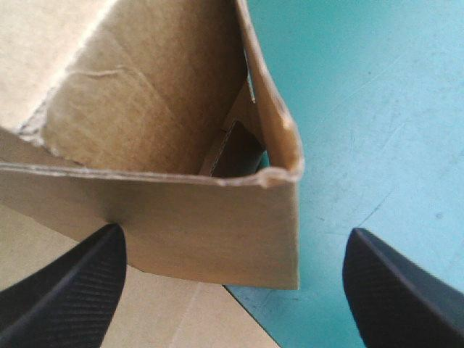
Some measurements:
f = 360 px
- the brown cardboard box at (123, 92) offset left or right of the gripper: 3cm left.
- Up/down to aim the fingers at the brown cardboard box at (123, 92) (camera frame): Up.
